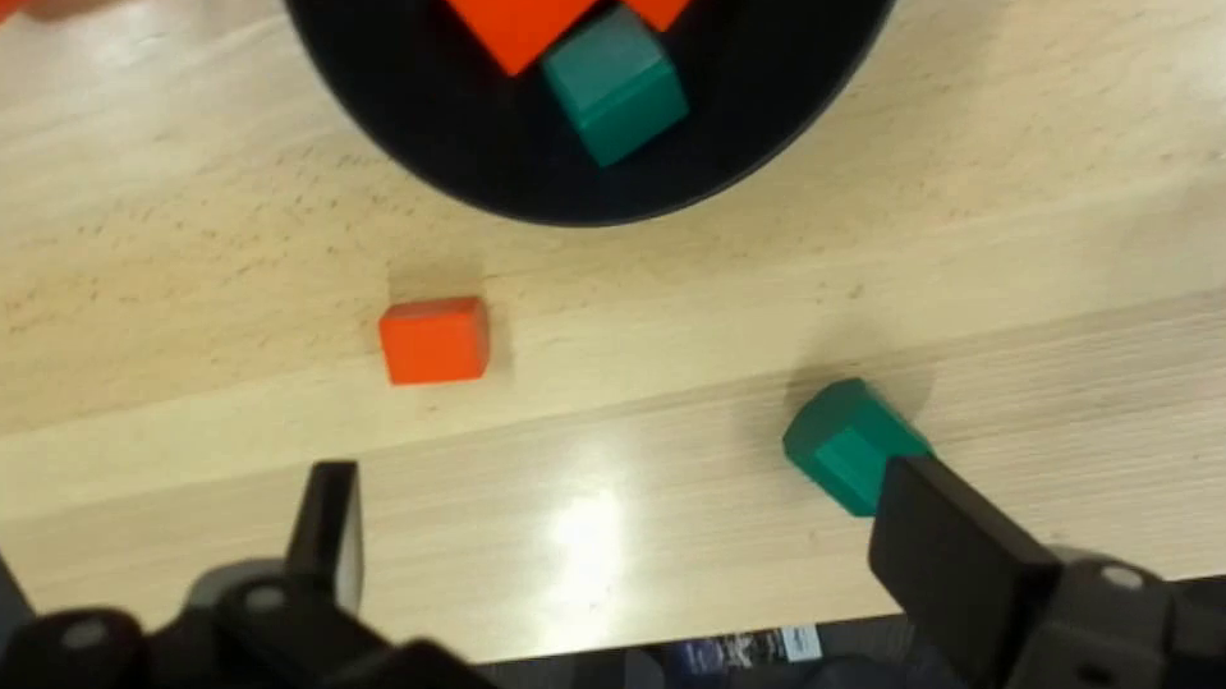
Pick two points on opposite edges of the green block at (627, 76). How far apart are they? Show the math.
True size: about 3.3 cm
Opposite edges: (567, 114), (665, 53)
Size in pixels = sqrt((665 - 567)^2 + (114 - 53)^2) = 115 px
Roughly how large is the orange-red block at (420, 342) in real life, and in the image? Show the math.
True size: about 4.1 cm
Opposite edges: (382, 346), (488, 336)
Size in pixels = sqrt((488 - 382)^2 + (346 - 336)^2) = 106 px
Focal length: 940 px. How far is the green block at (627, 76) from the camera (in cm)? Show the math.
Distance from the camera = focal length * true size / size in pixels = 940 * 3.3 / 115 = 27.0 cm
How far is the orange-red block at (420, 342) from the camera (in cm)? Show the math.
Distance from the camera = focal length * true size / size in pixels = 940 * 4.1 / 106 = 36.4 cm
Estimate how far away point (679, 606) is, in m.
0.422
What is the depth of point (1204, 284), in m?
0.323
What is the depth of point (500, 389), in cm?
38.4
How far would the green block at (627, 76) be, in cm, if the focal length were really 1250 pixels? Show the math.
Distance from the camera = focal length * true size / size in pixels = 1250 * 3.3 / 115 = 35.9 cm
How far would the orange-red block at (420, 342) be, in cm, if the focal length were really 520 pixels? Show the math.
Distance from the camera = focal length * true size / size in pixels = 520 * 4.1 / 106 = 20.1 cm
